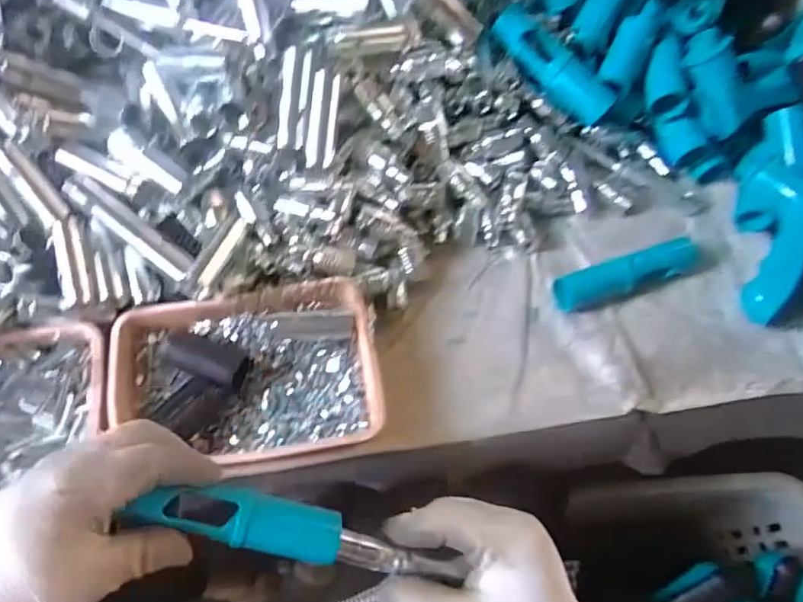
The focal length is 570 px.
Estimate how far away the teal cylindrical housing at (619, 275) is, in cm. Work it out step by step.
Edge pixels: (553, 300), (701, 250)
True size ≈ 13.4 cm
Size in pixels = sqrt((701 - 553)^2 + (300 - 250)^2) = 156 px
Distance from the camera = focal length * true size / size in pixels = 570 * 13.4 / 156 = 49.0 cm
